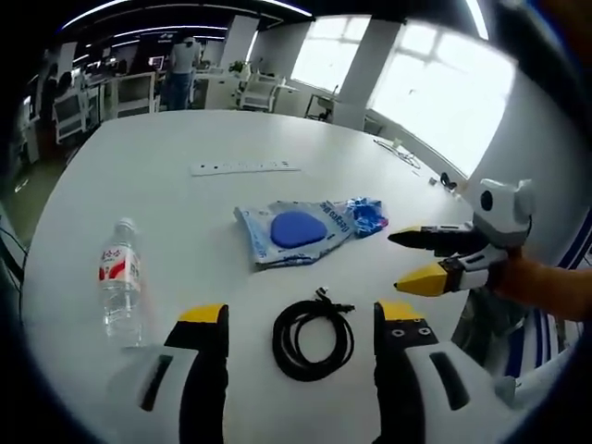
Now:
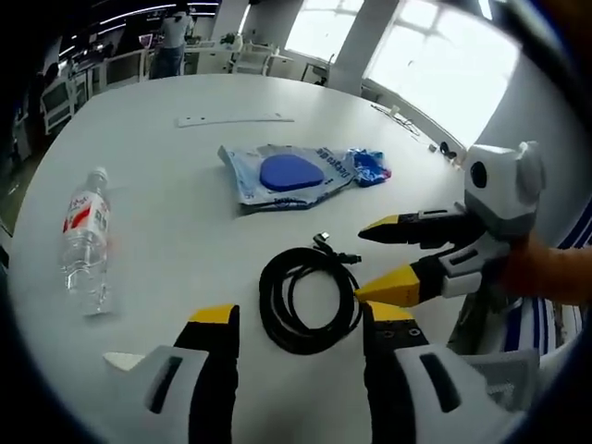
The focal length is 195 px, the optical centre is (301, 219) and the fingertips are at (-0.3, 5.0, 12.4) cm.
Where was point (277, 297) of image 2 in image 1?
[286, 338]
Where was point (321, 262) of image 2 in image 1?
[322, 310]
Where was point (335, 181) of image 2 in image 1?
[336, 236]
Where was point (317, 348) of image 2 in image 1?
[317, 377]
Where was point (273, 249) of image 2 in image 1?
[283, 303]
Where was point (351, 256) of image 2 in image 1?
[346, 306]
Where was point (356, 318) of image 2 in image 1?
[348, 354]
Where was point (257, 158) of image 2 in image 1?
[268, 216]
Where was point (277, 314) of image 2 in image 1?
[286, 351]
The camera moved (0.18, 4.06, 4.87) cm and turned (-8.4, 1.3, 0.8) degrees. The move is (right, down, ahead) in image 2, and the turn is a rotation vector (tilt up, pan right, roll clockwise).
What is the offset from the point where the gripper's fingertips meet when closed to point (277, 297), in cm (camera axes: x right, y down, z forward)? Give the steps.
Match in image 1: (286, 338)
Lens distortion: too large to triangulate
Estimated depth: about 16.8 cm
Right of the camera: about -2.2 cm
Down from the camera: about 7.2 cm
From the fingertips = (right, down, depth) - fingertips = (-2.2, 7.2, 16.8) - (-0.3, 5.0, 12.4) = (-1.9, 2.2, 4.4) cm
Between the fingers? no
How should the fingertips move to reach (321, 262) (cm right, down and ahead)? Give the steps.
Match in image 1: (322, 310)
Lens distortion: too large to triangulate
Estimated depth: about 20.9 cm
Right of the camera = (x - centre x) * depth / focal length = (321 - 301) * 20.9 / 195 = 2.1 cm
Down from the camera = (y - centre y) * depth / focal length = (262 - 219) * 20.9 / 195 = 4.6 cm
From the fingertips = (right, down, depth) - fingertips = (2.1, 4.6, 20.9) - (-0.3, 5.0, 12.4) = (2.4, -0.4, 8.5) cm
Between the fingers? no
